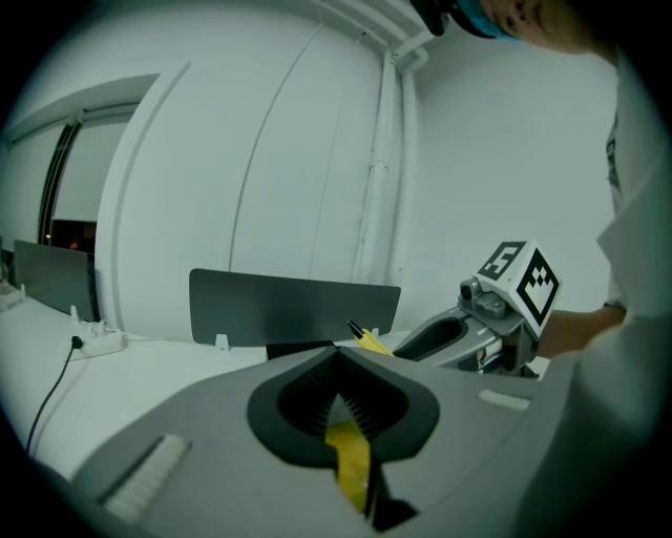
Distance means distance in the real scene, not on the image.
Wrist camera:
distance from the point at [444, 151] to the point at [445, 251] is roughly 676 mm
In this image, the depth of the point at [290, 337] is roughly 513 mm.
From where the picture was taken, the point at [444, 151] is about 772 mm away.
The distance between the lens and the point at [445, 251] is 757 mm.
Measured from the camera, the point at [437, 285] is 773 mm away.
